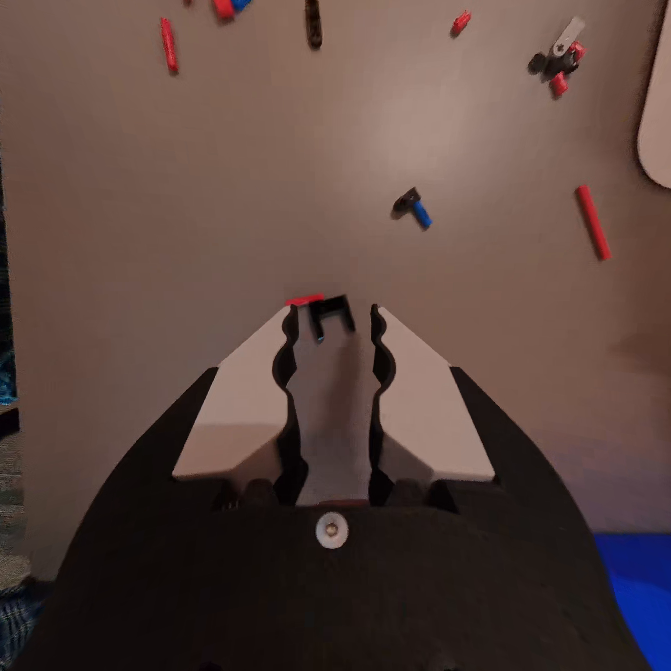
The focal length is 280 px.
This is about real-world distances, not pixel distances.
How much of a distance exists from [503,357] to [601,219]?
0.104 metres

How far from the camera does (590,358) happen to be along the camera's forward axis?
0.188 metres

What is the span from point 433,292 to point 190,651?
179 mm

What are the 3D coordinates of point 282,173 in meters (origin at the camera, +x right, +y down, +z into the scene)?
(-0.032, -0.098, 0.170)

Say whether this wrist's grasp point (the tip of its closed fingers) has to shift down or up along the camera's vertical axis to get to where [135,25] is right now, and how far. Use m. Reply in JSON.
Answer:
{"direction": "up", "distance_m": 0.159}

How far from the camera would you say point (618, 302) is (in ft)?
0.602

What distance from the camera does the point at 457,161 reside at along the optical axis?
0.171 m

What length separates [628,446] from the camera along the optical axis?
196 millimetres

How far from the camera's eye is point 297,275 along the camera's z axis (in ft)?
0.581

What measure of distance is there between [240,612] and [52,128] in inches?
9.90

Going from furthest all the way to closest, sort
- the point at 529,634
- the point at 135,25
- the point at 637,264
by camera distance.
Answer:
the point at 637,264 > the point at 135,25 > the point at 529,634

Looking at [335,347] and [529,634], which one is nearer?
[529,634]

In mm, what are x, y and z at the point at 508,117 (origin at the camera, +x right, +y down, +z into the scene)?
(104, -131, 169)

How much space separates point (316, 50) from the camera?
16.2 centimetres

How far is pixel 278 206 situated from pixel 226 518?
16.6cm

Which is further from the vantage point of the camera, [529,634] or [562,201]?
[562,201]

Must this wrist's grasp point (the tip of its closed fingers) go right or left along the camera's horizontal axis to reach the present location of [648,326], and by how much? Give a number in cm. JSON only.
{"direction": "right", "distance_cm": 20.6}

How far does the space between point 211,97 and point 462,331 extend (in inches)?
8.13

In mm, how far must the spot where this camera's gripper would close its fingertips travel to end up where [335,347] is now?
38

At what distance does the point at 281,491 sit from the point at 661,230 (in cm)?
29.9

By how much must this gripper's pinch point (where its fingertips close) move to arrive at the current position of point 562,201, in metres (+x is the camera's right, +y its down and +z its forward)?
(0.140, -0.069, 0.023)

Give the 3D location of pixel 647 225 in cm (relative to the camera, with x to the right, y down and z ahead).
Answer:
(19.7, -6.9, 17.8)

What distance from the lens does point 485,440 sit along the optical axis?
7.0 centimetres

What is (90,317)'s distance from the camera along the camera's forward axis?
17.6 centimetres

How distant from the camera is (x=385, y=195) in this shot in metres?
0.173

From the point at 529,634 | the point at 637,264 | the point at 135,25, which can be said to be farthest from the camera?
the point at 637,264
